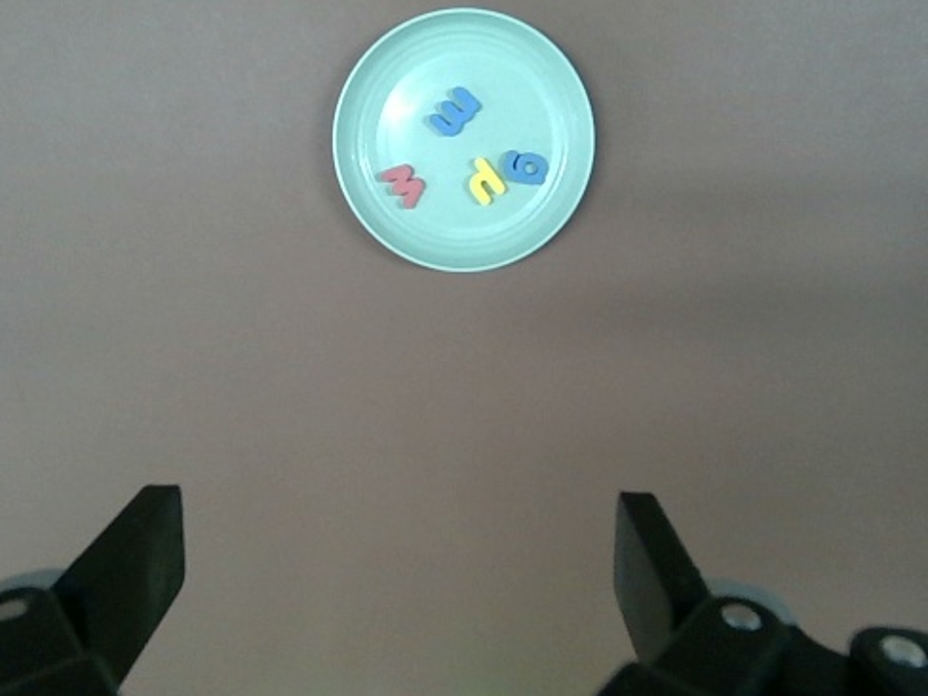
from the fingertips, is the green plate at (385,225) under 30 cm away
no
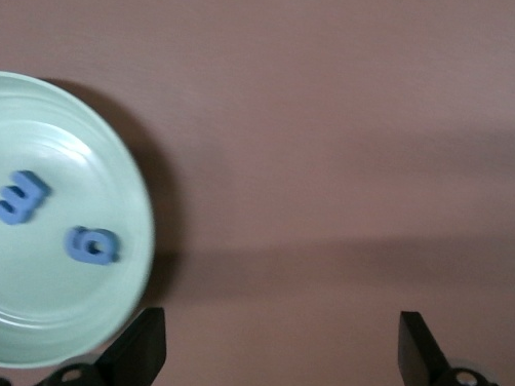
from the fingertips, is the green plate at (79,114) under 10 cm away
no
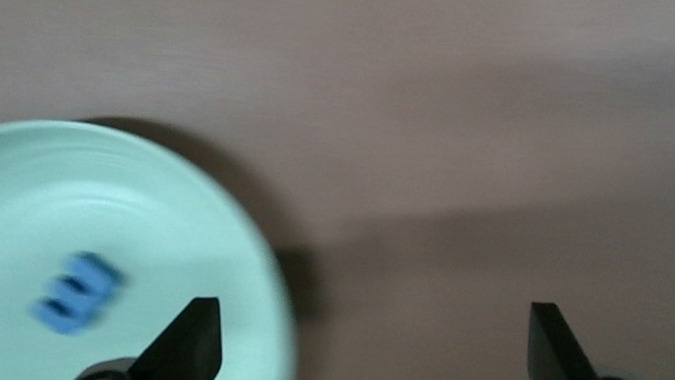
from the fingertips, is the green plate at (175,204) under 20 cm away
yes
